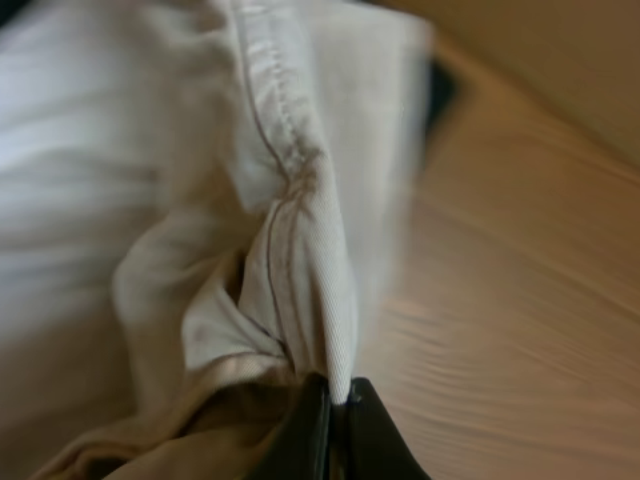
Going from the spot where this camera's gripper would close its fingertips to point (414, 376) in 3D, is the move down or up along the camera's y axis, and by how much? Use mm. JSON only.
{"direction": "down", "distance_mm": 71}

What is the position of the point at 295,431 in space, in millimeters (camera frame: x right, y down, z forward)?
(-4, 30, 67)

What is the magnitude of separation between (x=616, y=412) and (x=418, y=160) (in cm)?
29.0

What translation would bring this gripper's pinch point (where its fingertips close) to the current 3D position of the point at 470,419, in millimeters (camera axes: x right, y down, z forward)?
(115, 108, 239)

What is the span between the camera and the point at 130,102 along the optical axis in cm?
29.2

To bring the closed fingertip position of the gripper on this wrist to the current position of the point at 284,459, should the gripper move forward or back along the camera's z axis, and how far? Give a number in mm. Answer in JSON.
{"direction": "back", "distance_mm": 36}

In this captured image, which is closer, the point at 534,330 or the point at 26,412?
the point at 26,412

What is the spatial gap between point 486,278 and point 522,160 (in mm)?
124

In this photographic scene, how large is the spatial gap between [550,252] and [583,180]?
3.62 inches

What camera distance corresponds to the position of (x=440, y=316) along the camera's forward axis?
0.344 meters

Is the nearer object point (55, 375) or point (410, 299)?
point (55, 375)

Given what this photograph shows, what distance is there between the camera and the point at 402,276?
34.2cm

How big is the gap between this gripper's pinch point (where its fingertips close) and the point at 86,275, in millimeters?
238

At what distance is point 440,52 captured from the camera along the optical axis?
397mm

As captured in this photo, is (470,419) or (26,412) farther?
(470,419)

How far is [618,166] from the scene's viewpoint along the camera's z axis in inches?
17.13

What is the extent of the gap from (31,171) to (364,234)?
0.739 ft

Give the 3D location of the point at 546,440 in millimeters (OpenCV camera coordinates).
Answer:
(189, 168, 349)

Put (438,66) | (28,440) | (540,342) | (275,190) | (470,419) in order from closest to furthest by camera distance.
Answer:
1. (275,190)
2. (28,440)
3. (470,419)
4. (540,342)
5. (438,66)

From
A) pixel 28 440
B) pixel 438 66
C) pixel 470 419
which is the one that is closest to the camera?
pixel 28 440

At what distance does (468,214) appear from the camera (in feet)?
1.218

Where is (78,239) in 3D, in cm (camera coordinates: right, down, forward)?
(-15.2, 0.0, 28.0)

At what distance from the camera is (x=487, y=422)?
0.338 meters

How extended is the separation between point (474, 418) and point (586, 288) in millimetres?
169

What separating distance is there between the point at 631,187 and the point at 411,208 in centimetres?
26.4

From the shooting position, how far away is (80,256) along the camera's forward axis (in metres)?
0.279

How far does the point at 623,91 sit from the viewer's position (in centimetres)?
38.9
